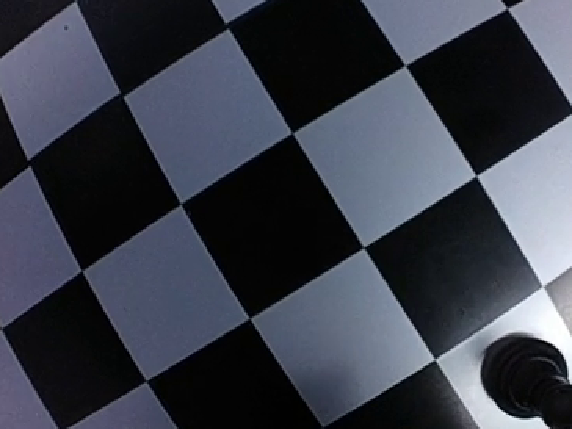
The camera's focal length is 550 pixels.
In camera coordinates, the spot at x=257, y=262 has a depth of 5.1 in.
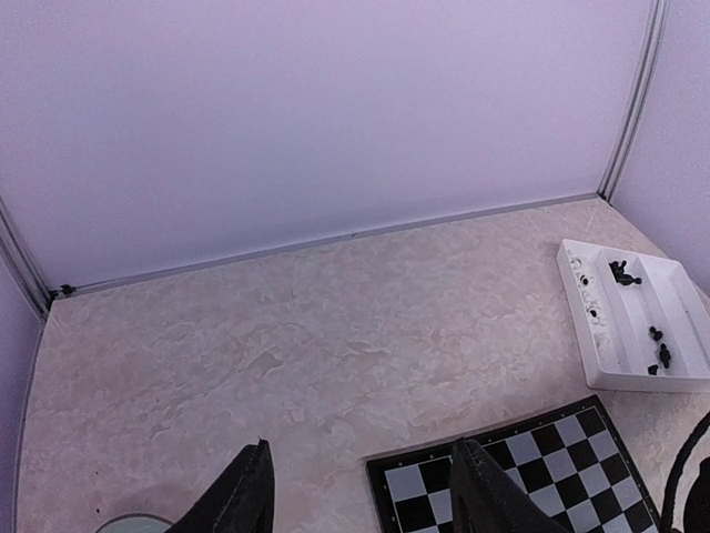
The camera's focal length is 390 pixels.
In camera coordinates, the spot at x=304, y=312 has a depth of 19.8 in.
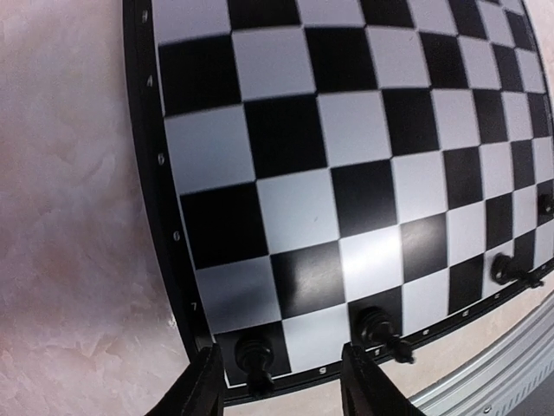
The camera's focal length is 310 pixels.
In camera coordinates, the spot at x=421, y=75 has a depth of 5.2 in.
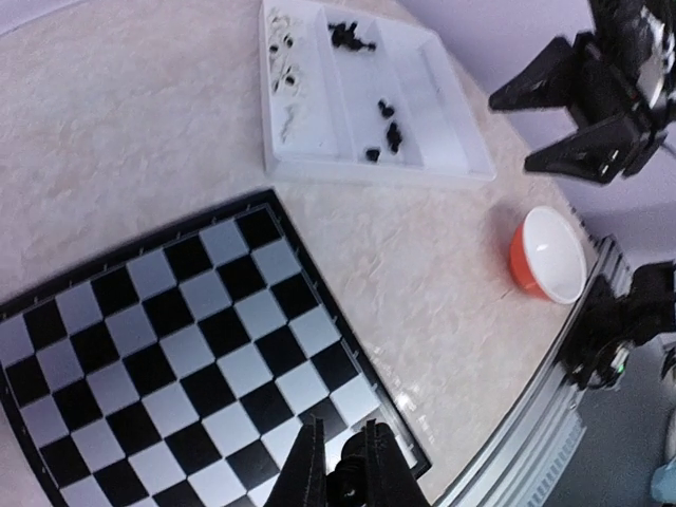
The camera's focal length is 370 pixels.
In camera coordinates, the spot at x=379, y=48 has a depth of 17.8 in.
